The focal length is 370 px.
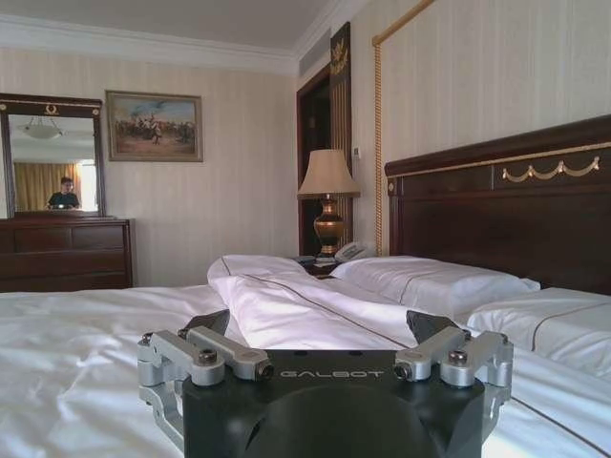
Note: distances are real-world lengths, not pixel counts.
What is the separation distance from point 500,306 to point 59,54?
369.1 cm

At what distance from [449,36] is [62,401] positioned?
1.98 meters

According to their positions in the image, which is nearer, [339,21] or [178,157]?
[339,21]

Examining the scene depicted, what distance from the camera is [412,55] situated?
2.00 metres

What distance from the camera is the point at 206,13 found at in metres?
2.97

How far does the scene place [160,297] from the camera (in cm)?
140.0

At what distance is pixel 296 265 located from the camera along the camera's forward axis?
5.142ft

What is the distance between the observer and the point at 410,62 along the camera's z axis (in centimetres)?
202.5

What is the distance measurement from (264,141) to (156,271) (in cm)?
161.3

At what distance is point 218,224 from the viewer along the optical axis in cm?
359.0

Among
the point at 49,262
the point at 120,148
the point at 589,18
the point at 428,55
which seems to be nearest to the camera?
the point at 589,18

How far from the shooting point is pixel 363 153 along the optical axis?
254.9 cm

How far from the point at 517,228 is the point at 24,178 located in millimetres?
3482

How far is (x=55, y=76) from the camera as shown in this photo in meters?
3.07

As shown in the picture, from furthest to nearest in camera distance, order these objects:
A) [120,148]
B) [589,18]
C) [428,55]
[120,148] > [428,55] > [589,18]

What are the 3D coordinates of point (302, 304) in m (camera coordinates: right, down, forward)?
(0.001, 0.154, 0.791)

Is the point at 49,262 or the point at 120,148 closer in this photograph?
the point at 49,262

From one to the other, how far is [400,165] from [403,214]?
0.878 ft

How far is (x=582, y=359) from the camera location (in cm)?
75.1

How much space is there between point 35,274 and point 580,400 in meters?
3.19

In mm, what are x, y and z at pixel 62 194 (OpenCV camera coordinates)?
(-2006, -316, 3109)

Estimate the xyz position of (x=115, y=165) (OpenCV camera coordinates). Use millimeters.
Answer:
(-1630, -582, 3262)
